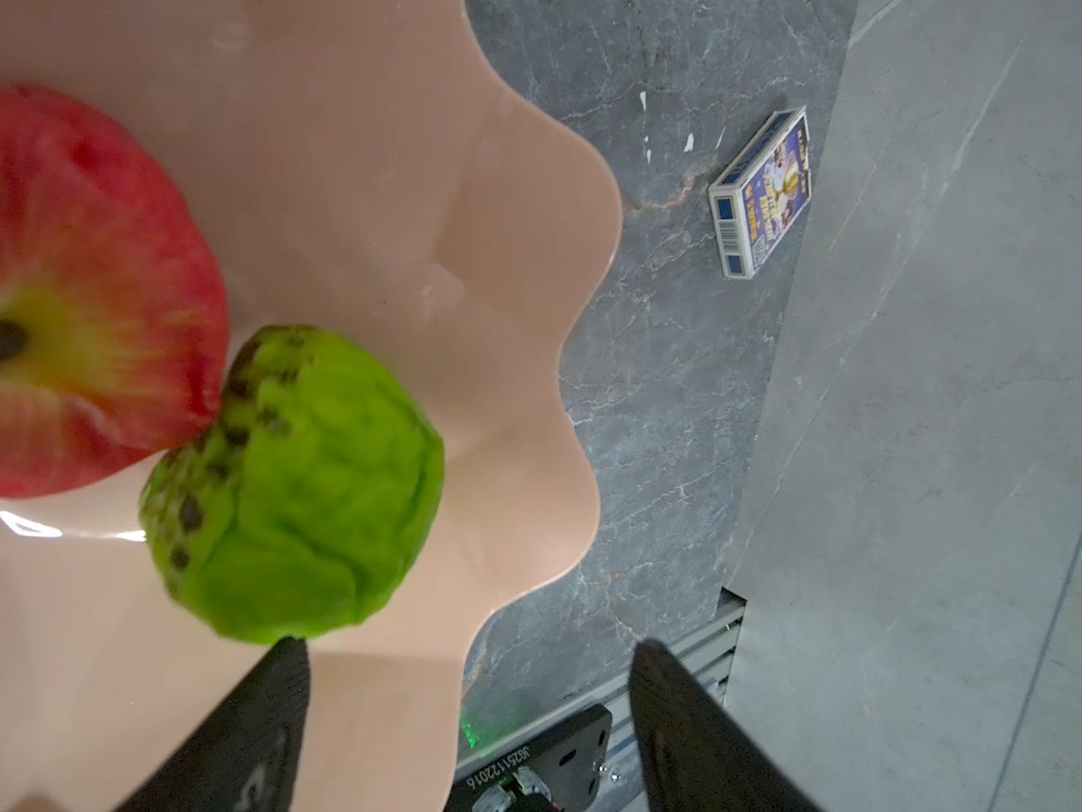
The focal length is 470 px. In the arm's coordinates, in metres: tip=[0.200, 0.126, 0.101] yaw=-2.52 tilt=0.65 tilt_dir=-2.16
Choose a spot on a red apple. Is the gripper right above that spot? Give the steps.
Red apple: at (29, 331)
Spot straight below the gripper: (404, 587)
Offset right in the image ≈ -0.058 m
Offset up in the image ≈ 0.063 m
Image right, in the arm's axes = (cos(yaw), sin(yaw)) = (cos(-2.52), sin(-2.52)) = (-0.813, -0.582)
Image up, in the arm's axes = (-sin(yaw), cos(yaw)) = (0.582, -0.813)
Move = offset right × image right + offset up × image up = -0.058 × (-0.813, -0.582) + 0.063 × (0.582, -0.813) = (0.084, -0.017) m
New position = tip + move = (0.200, 0.126) + (0.084, -0.017) = (0.284, 0.109) m
Length of the move = √(0.084² + (-0.017)²) = 0.086 m
Lined up (within 0.02 m)? 0.086 ≥ 0.02, so no
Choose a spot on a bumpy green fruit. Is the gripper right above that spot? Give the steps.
Bumpy green fruit: at (288, 513)
Spot straight below the gripper: (404, 587)
Offset right in the image ≈ -0.024 m
Offset up in the image ≈ 0.026 m
Image right, in the arm's axes = (cos(yaw), sin(yaw)) = (cos(-2.52), sin(-2.52)) = (-0.813, -0.582)
Image up, in the arm's axes = (-sin(yaw), cos(yaw)) = (0.582, -0.813)
Move = offset right × image right + offset up × image up = -0.024 × (-0.813, -0.582) + 0.026 × (0.582, -0.813) = (0.035, -0.007) m
New position = tip + move = (0.200, 0.126) + (0.035, -0.007) = (0.235, 0.119) m
Length of the move = √(0.035² + (-0.007)²) = 0.036 m
Lined up (within 0.02 m)? 0.036 ≥ 0.02, so no
